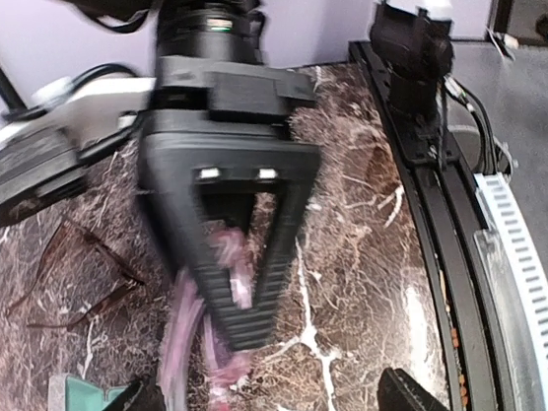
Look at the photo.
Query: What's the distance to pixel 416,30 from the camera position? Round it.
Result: 0.28 metres or so.
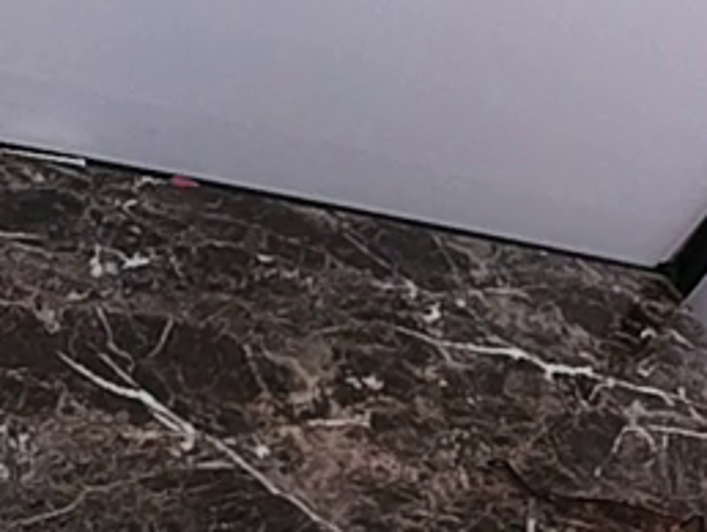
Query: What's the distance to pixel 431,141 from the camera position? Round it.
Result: 0.73 metres or so.
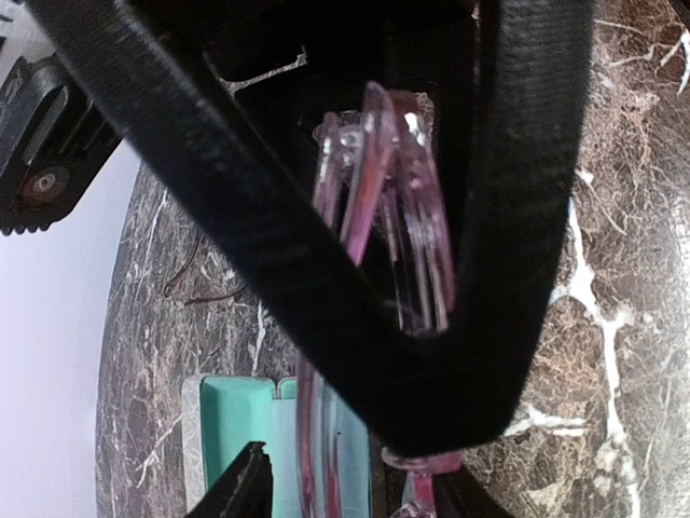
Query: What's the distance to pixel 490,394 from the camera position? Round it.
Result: 0.04 metres or so.
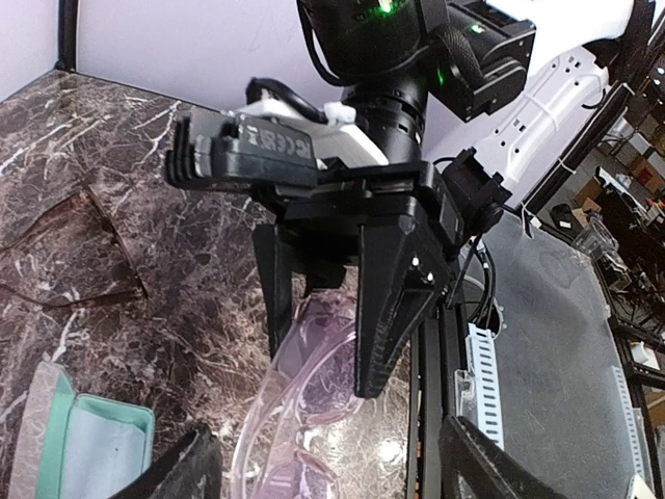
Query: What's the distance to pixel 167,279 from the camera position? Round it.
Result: 0.33 metres or so.
